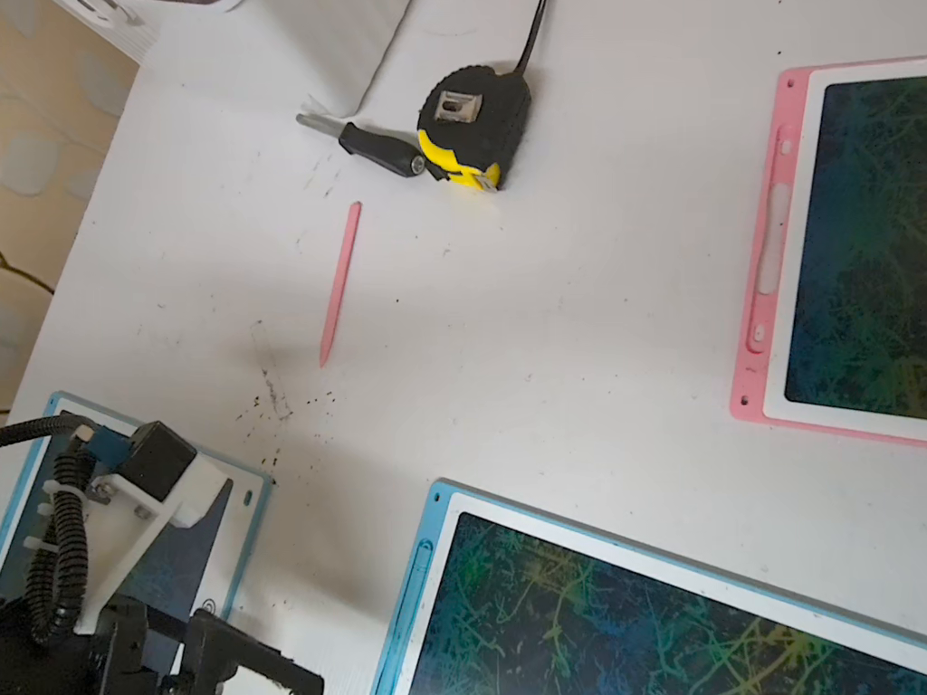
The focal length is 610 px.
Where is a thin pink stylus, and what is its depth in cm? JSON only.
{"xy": [351, 230], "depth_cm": 45.2}
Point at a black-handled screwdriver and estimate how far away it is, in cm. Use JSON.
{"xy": [387, 151], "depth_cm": 43.7}
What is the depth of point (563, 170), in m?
0.39
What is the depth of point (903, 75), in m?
0.32
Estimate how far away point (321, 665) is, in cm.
37.7
